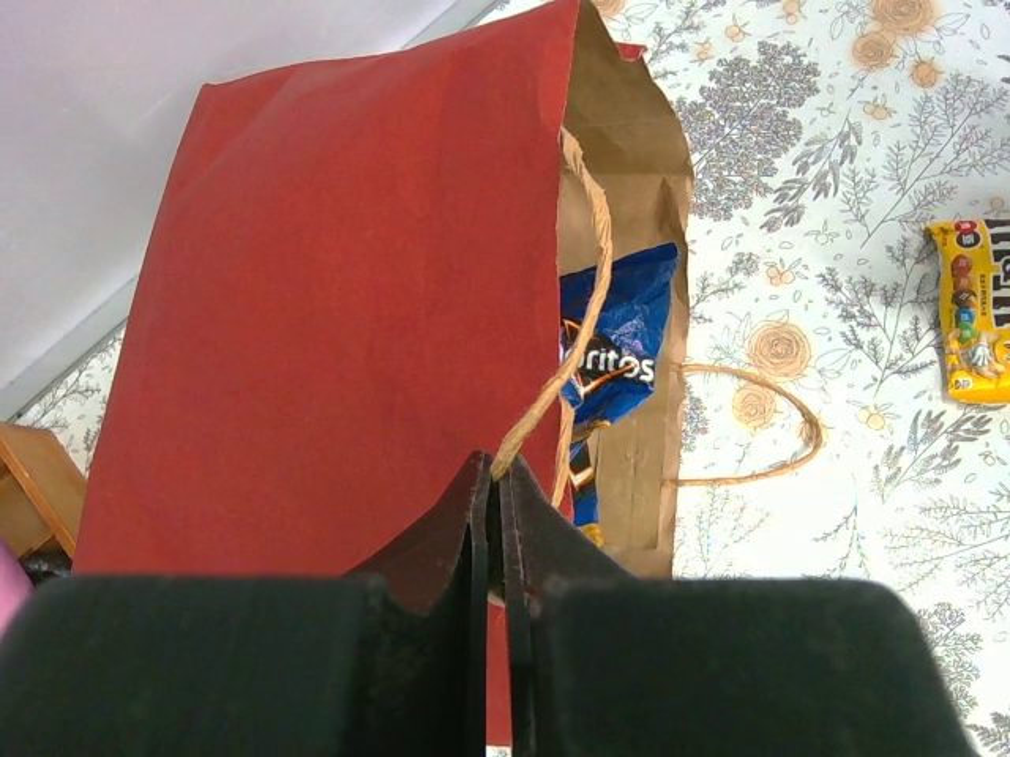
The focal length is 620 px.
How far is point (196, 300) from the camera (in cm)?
25.8
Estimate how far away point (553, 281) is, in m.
0.167
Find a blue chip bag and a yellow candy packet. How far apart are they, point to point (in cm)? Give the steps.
Blue chip bag: at (616, 377), depth: about 30.5 cm
Yellow candy packet: at (972, 248), depth: about 37.7 cm
Offset across the image: about 25.0 cm
Depth offset = 37.7 - 30.5 = 7.2 cm
Total distance = sqrt(offset across the image^2 + depth offset^2) = sqrt(25.0^2 + 7.2^2) = 26.0 cm
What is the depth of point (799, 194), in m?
0.417
